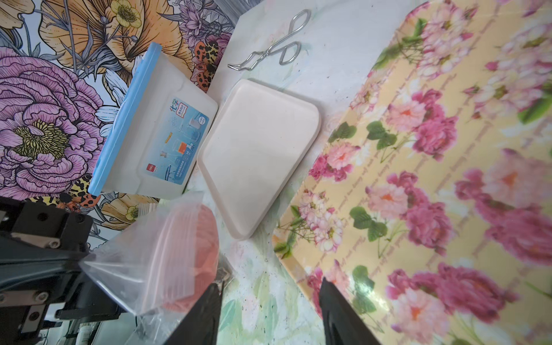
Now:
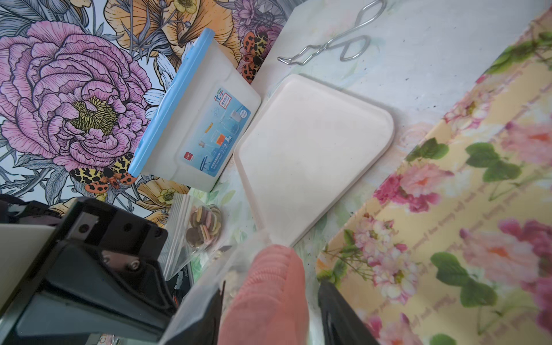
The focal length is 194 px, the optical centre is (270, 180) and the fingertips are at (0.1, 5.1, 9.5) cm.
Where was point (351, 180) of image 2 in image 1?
[293, 164]
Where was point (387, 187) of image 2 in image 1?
[318, 166]
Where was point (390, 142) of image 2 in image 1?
[318, 129]
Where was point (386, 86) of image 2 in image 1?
[314, 84]
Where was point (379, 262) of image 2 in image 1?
[317, 225]
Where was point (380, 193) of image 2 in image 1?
[314, 171]
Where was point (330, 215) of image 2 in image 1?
[282, 197]
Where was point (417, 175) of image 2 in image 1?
[338, 153]
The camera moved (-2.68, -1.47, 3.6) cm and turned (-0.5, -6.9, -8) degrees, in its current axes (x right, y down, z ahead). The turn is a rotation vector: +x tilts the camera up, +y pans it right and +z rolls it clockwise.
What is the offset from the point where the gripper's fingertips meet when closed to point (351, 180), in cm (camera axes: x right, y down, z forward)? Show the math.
Match in image 1: (293, 164)
Lens distortion: small
Without the rotation = (293, 164) rotated by (0.5, 6.9, 8) degrees = (319, 167)
Disparity in x = 319 − 351 = -32 px
Pixels from centre = 319 − 270 = 49 px
Depth = (focal length × move right − pixels from centre × move ahead) ÷ disparity = (194 × (-2.68) − 49 × 3.6) ÷ (-32) = (-519.92 − 176.4) ÷ (-32) = -696.32 ÷ (-32) = 21.8 cm
Right of the camera = (x − centre x) × depth ÷ focal length = (351 − 270) × 21.8 ÷ 194 = 9.1 cm
Down from the camera = (y − centre y) × depth ÷ focal length = (180 − 180) × 21.8 ÷ 194 = 0.0 cm
Offset = (right, down, depth) − fingertips = (9.1, 0.0, 21.8) − (0.1, 5.1, 9.5) = (9.0, -5.1, 12.3) cm
Would closing now pinch that exact spot? no
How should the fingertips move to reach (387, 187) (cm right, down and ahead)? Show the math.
Match in image 1: (318, 166)
Lens distortion: small
Without the rotation = (318, 166) rotated by (0.5, 6.9, 8) degrees = (345, 172)
Disparity in x = 345 − 387 = -42 px
Pixels from centre = 345 − 270 = 75 px
Depth = (focal length × move right − pixels from centre × move ahead) ÷ disparity = (194 × (-2.68) − 75 × 3.6) ÷ (-42) = (-519.92 − 270) ÷ (-42) = -789.92 ÷ (-42) = 18.8 cm
Right of the camera = (x − centre x) × depth ÷ focal length = (387 − 270) × 18.8 ÷ 194 = 11.3 cm
Down from the camera = (y − centre y) × depth ÷ focal length = (187 − 180) × 18.8 ÷ 194 = 0.7 cm
Offset = (right, down, depth) − fingertips = (11.3, 0.7, 18.8) − (0.1, 5.1, 9.5) = (11.2, -4.4, 9.3) cm
Would closing now pinch that exact spot? no
